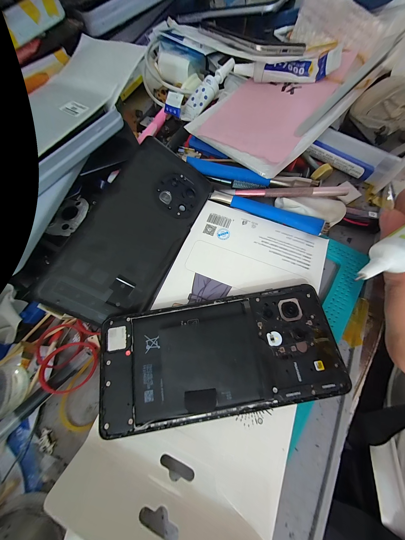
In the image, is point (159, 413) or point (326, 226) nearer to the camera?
point (159, 413)

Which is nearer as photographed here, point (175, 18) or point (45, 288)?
point (45, 288)

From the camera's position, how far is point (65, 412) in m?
0.120

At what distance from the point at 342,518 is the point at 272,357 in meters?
0.307

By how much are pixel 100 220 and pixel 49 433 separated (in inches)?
5.98

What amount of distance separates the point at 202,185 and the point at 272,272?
10.4cm

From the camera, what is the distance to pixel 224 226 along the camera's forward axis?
159 millimetres

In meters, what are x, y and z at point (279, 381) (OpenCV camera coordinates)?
(0.050, 0.072, 0.112)

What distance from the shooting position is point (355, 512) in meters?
0.213

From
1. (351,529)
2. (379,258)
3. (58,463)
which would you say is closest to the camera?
(379,258)

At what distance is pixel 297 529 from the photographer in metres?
0.100

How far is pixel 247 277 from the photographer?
0.144 meters

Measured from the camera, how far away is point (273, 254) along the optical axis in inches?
5.89

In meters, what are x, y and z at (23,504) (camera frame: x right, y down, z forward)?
(-0.105, 0.138, 0.101)

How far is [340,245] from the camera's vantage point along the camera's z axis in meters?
0.154

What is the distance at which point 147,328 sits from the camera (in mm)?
124

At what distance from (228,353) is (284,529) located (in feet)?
0.325

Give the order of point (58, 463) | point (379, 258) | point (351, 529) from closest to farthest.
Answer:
point (379, 258) < point (58, 463) < point (351, 529)

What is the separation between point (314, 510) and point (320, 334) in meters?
0.101

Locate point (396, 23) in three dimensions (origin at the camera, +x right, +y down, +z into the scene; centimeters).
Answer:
(19.4, -24.7, 17.3)

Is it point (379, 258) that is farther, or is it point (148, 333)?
point (148, 333)

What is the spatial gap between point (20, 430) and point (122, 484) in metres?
0.079

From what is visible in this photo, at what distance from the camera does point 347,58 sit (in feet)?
0.622
